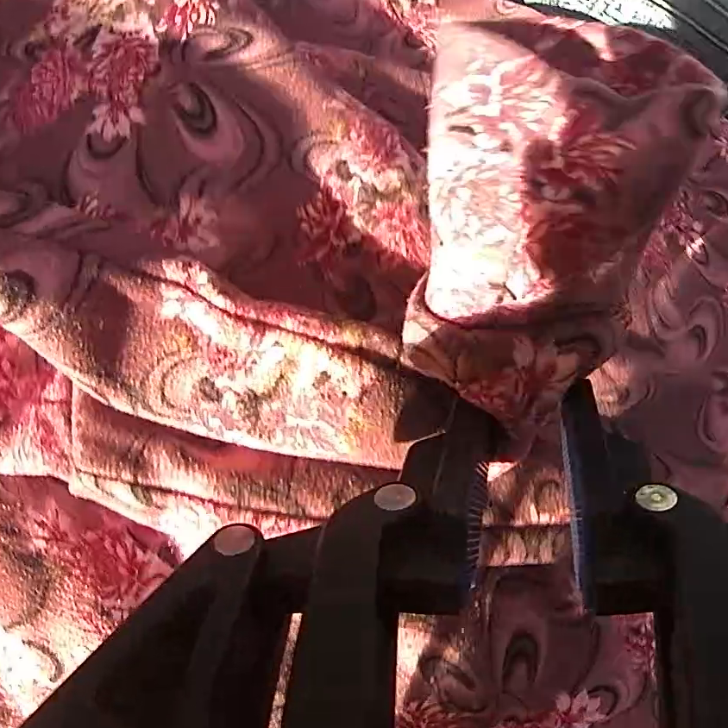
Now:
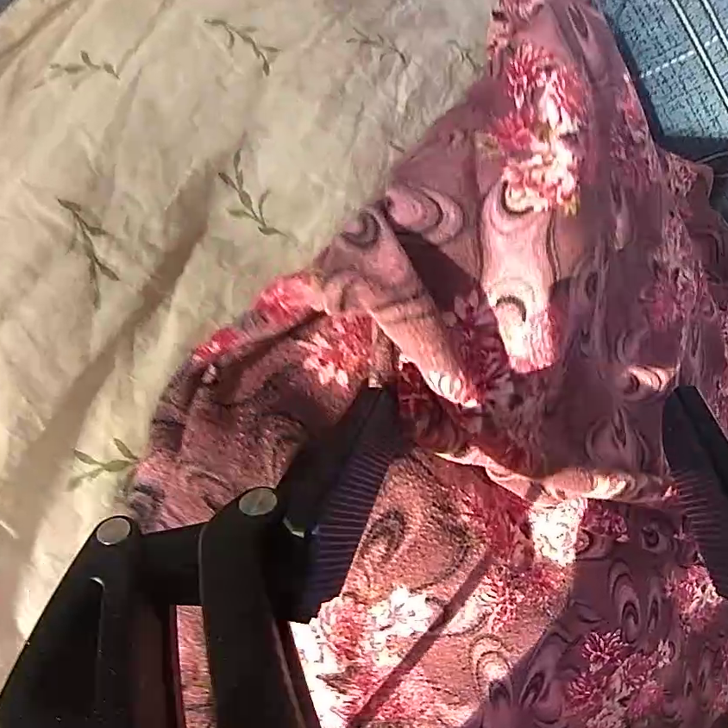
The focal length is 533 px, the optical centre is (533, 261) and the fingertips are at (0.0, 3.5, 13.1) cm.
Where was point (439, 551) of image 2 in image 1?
[11, 584]
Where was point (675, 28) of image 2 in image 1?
out of view
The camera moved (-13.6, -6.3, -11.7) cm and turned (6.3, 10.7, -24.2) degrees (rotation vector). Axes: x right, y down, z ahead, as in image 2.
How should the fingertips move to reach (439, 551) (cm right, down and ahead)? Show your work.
Same point in image 1: (11, 584)
Lens distortion: too large to triangulate
Estimated depth ≈ 12.8 cm
Right of the camera ≈ -2.6 cm
Down from the camera ≈ 7.9 cm
From the fingertips = (right, down, depth) − fingertips = (-2.6, 7.9, 12.8) − (0.0, 3.5, 13.1) = (-2.6, 4.4, -0.3) cm
Would the fingertips close on that exact spot? no
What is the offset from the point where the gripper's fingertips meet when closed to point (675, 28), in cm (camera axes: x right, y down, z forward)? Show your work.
Same point in image 1: out of view, so can't triangulate
Estimated depth ≈ 30.4 cm
Right of the camera ≈ 8.9 cm
Down from the camera ≈ -14.6 cm
From the fingertips = (right, down, depth) − fingertips = (8.9, -14.6, 30.4) − (0.0, 3.5, 13.1) = (8.9, -18.1, 17.3) cm
Would the fingertips close on that exact spot? no
